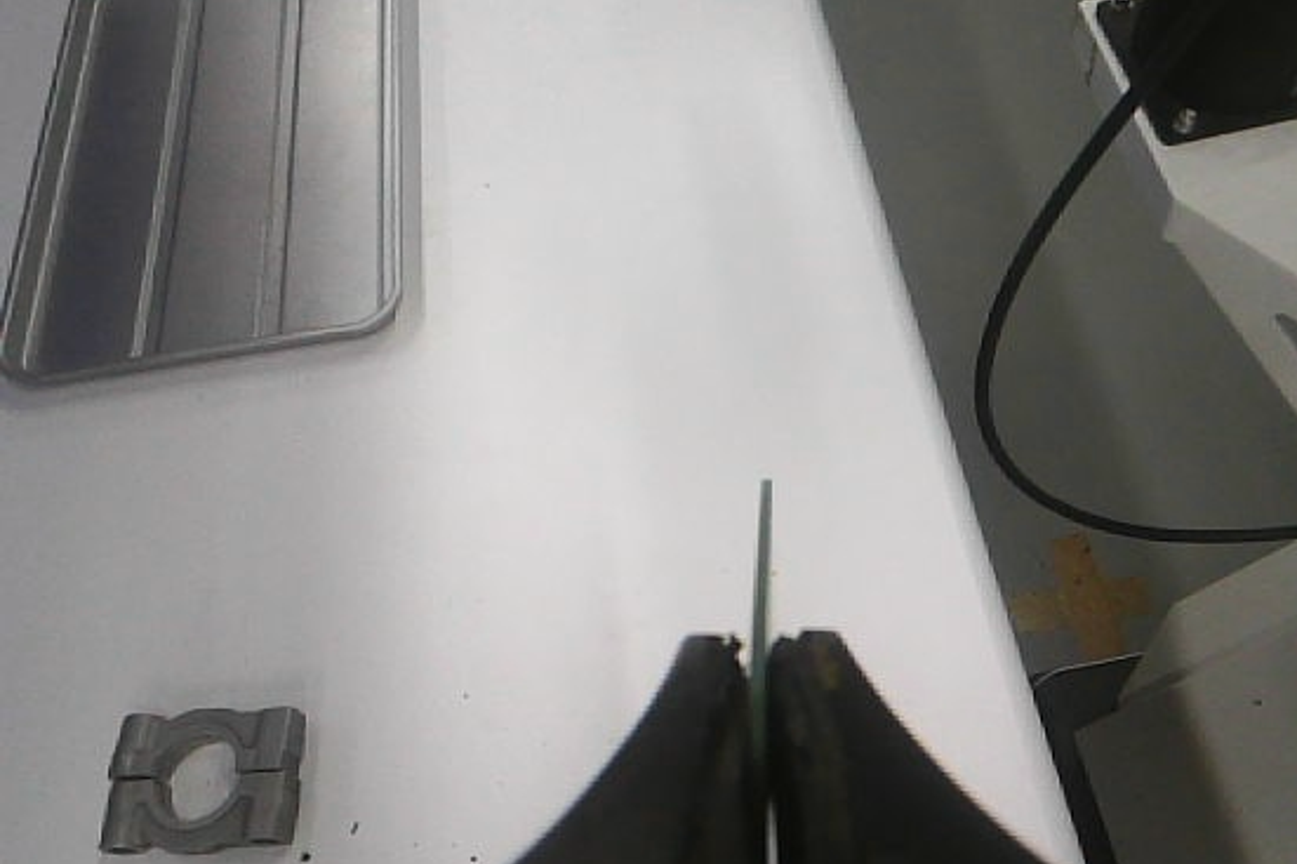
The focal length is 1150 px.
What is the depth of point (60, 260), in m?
0.455
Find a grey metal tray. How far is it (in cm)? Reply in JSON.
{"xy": [213, 208], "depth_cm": 46.5}
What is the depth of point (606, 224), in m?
0.452
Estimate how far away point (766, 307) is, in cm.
42.6
